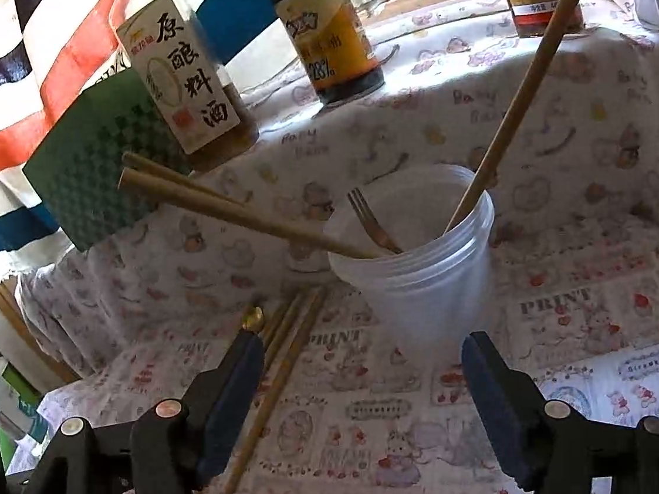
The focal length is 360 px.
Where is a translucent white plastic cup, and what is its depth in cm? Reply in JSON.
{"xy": [430, 295], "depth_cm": 18.1}
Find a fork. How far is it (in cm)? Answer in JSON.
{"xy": [368, 213], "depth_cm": 22.6}
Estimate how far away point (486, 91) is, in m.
0.22
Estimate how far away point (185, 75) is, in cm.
24.9
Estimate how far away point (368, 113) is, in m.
0.25
